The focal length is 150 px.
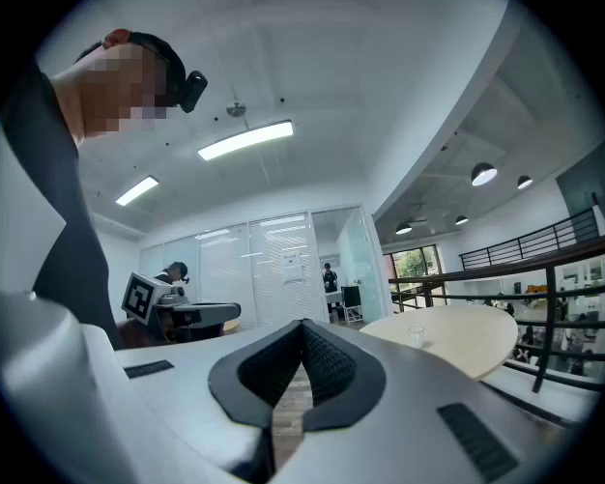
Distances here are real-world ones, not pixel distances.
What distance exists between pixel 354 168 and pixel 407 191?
2.76 meters

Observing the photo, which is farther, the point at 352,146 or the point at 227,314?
the point at 352,146

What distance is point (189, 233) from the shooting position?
2618 mm

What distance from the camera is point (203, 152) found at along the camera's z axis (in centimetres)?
147.0

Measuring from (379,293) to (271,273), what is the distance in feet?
5.84

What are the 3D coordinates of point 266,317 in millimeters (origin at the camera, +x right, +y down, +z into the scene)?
(-583, 1204, 2141)

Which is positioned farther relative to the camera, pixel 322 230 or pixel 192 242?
pixel 322 230

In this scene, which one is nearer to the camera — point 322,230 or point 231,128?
point 231,128

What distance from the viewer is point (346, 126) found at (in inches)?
84.23

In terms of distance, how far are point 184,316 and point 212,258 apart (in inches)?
106.21

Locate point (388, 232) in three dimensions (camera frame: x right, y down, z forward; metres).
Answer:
(3.259, -0.379, 5.029)

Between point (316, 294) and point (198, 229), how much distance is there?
102.82 inches

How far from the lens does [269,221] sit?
2530mm

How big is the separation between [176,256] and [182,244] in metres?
0.28

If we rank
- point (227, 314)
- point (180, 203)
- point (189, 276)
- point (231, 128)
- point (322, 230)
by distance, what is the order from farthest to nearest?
1. point (322, 230)
2. point (180, 203)
3. point (189, 276)
4. point (231, 128)
5. point (227, 314)

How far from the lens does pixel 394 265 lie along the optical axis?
5788mm

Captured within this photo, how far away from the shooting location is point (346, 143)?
250.1cm

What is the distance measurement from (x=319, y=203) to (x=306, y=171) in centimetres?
77.0

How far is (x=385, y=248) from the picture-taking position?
5347 millimetres

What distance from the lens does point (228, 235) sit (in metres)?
2.52

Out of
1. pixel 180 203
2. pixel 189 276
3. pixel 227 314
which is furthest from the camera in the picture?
pixel 180 203

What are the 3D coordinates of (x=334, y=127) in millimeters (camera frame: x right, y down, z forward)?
(559, -2018, 2154)

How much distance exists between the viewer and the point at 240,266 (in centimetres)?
236.4
